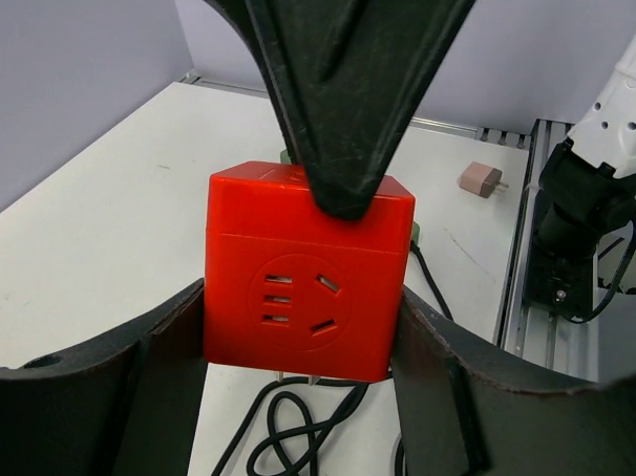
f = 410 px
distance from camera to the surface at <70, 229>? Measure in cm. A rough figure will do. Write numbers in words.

Fifty-eight centimetres.

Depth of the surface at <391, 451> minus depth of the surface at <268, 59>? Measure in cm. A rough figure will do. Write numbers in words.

Twenty-seven centimetres.

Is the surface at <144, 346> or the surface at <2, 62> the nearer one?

The surface at <144, 346>.

